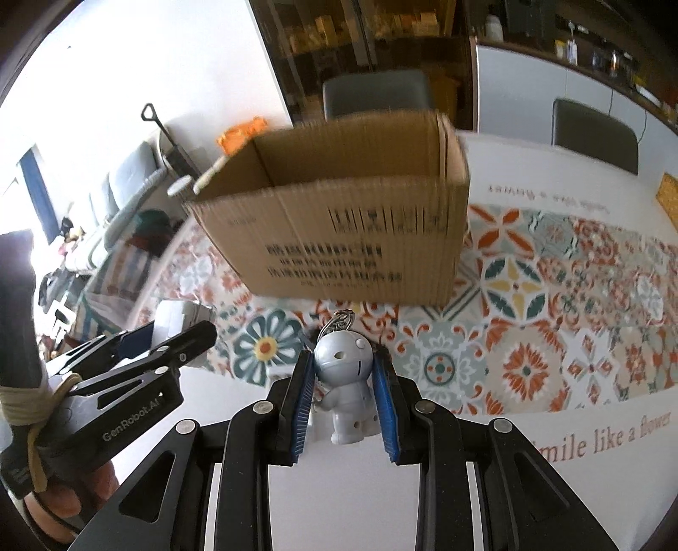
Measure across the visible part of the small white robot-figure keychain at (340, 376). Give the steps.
Physical span ≈ 2.2 cm
Opposite edges: (318, 379), (369, 374)
Span in the image = √((369 − 318)² + (379 − 374)²) = 51 px
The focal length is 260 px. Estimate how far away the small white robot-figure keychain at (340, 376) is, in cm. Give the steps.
Distance = focal length × physical span / span in the image = 260 × 2.2 / 51 = 11.2 cm
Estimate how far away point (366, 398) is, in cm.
10.6
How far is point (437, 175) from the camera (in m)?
0.277
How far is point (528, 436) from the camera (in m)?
0.166
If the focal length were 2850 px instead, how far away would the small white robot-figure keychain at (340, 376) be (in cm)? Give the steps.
Distance = focal length × physical span / span in the image = 2850 × 2.2 / 51 = 122.9 cm
